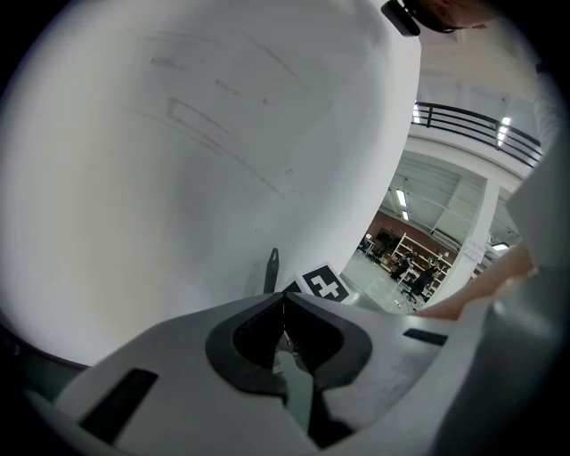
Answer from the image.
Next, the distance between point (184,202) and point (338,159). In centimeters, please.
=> About 24.2 centimeters, straight-line.
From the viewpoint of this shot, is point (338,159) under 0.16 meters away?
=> no
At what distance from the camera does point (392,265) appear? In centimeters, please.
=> It's roughly 442.0 centimeters from the lens.
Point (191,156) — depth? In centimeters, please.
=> Somewhere near 11.1 centimeters.
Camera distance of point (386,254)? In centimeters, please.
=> Somewhere near 458.9 centimeters.
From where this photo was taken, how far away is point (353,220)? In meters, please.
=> The depth is 0.336 meters.
